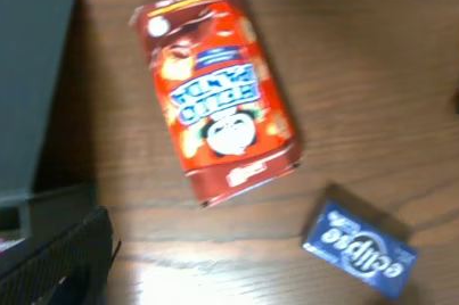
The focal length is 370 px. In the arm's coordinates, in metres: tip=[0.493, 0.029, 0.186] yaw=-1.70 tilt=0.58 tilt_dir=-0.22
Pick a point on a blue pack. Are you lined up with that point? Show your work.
Blue pack: at (361, 249)
Spot straight below the gripper: (272, 180)
Error right in the image: about 0.064 m
Error up in the image: about -0.047 m
Image right, in the arm's axes = (cos(yaw), sin(yaw)) = (cos(-1.70), sin(-1.70)) = (-0.129, -0.992)
Image up, in the arm's axes = (-sin(yaw), cos(yaw)) = (0.992, -0.129)
Move = error right * image right + error up * image up = 0.064 * (-0.129, -0.992) + (-0.047) * (0.992, -0.129) = (-0.055, -0.057) m
New position = tip + move = (0.493, 0.029) + (-0.055, -0.057) = (0.438, -0.028) m
Distance to move = sqrt((-0.055)^2 + (-0.057)^2) = 0.079 m
Lined up (within 0.02 m)? 0.079 >= 0.02, so no
